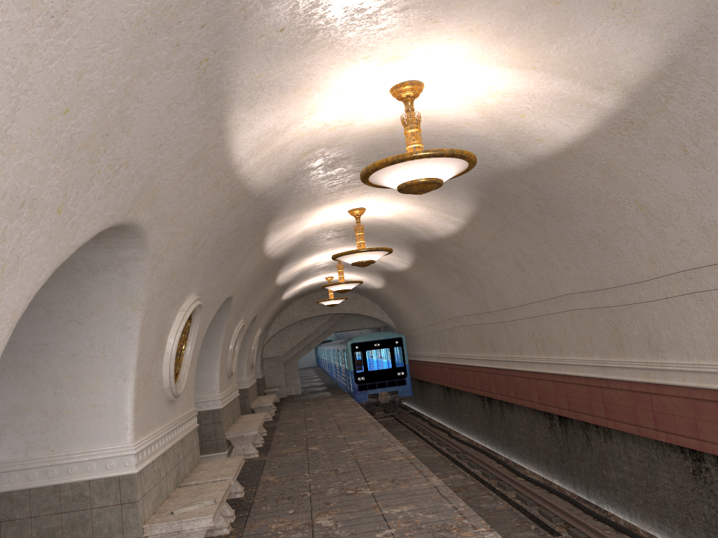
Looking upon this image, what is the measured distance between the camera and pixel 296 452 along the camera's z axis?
11.4 m

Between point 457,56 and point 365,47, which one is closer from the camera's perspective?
point 365,47

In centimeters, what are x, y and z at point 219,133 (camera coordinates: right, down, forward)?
(-100, -97, 447)

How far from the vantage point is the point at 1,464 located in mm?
5343

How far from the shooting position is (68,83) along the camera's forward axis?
8.49 ft

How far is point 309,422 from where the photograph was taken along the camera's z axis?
52.1ft

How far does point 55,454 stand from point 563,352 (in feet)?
23.6

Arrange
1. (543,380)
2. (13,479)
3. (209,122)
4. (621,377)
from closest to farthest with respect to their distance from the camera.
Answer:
(209,122) < (13,479) < (621,377) < (543,380)

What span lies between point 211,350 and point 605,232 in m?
7.24

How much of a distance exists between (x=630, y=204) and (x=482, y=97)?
196 cm

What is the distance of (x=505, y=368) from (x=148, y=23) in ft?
35.4

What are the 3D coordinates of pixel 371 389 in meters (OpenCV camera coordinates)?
(0.44, 4.36, 22.40)

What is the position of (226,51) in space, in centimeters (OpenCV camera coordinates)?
(-76, -124, 354)

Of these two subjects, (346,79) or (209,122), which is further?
(346,79)

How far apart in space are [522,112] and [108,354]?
4.35 m

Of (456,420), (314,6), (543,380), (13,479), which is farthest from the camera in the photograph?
(456,420)

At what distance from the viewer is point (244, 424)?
12587 mm

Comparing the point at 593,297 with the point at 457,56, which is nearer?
the point at 457,56

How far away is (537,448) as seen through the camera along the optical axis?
11519 mm

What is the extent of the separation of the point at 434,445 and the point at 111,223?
1396 centimetres

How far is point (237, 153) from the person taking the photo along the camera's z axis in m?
5.12

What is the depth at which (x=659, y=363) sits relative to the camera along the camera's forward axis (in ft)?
23.2

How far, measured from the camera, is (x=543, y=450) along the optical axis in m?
11.2
